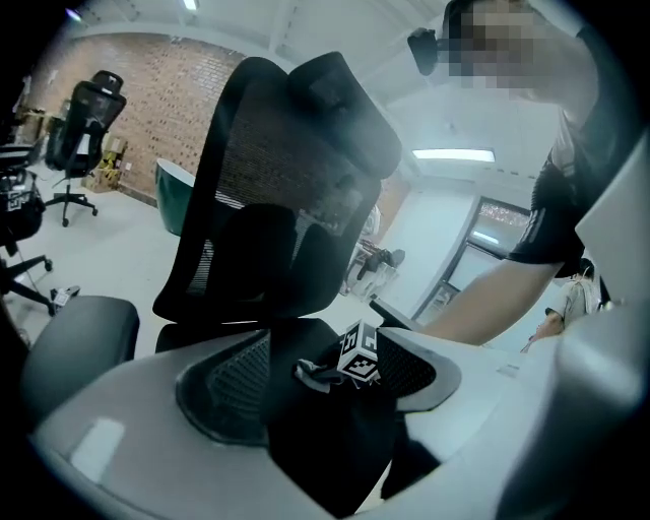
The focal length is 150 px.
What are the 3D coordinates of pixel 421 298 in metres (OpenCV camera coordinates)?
(1.593, 0.660, 2.242)

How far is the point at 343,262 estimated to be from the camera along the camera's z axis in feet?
1.588

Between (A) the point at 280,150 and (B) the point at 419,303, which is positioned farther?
(B) the point at 419,303

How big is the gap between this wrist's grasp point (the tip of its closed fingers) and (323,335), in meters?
0.412

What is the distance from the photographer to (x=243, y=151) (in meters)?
0.216

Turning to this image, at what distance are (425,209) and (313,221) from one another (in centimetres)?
299.1

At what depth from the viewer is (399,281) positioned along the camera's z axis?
2.589 metres

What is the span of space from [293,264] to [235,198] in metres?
0.200

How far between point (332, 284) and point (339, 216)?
0.697ft

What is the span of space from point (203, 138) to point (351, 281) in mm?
3143

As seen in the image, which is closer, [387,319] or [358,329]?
[358,329]

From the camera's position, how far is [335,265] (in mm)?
468

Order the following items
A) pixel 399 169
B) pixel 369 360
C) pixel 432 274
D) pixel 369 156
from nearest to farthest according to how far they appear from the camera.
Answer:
pixel 369 360 → pixel 369 156 → pixel 432 274 → pixel 399 169

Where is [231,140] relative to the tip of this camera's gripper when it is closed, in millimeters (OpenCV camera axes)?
(-164, -250, 86)

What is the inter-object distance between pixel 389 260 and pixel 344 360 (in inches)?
93.77

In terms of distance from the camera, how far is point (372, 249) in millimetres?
2680

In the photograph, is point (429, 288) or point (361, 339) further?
point (429, 288)

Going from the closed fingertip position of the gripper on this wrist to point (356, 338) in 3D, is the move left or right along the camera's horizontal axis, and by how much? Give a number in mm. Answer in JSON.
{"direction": "right", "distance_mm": 46}

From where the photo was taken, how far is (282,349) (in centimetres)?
34.9

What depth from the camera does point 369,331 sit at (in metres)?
0.255

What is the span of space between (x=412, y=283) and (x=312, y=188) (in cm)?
262.9

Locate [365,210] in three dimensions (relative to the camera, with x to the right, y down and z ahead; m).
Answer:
(0.131, -0.155, 0.480)

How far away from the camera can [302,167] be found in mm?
296

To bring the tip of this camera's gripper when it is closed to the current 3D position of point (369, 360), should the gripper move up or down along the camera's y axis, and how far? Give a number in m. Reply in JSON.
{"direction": "down", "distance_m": 0.114}

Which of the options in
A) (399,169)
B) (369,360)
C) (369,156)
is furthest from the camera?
(399,169)

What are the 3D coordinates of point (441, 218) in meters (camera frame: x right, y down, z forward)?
(1.996, -0.675, 2.232)

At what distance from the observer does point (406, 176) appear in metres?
2.688
